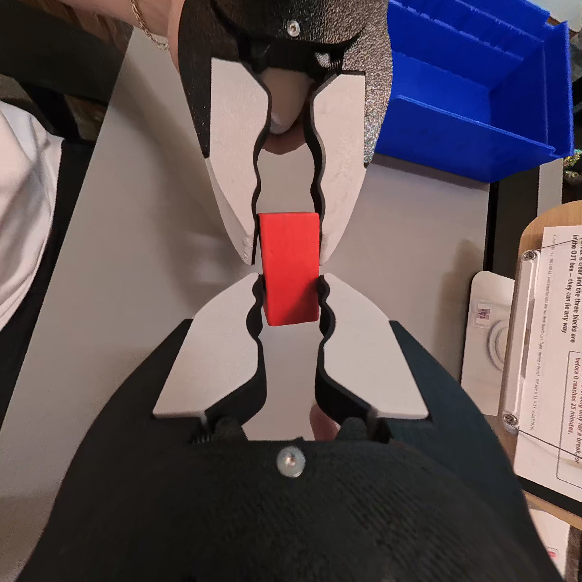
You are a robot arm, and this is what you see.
What's the distance from my viewpoint to point (151, 513)? Roughly is fine.
Answer: 4 cm
What's the depth to point (15, 46)? Roughly is fine.
Answer: 29 cm
Give the depth of point (550, 61) relative to the camera. Roughly is fine.
Answer: 37 cm
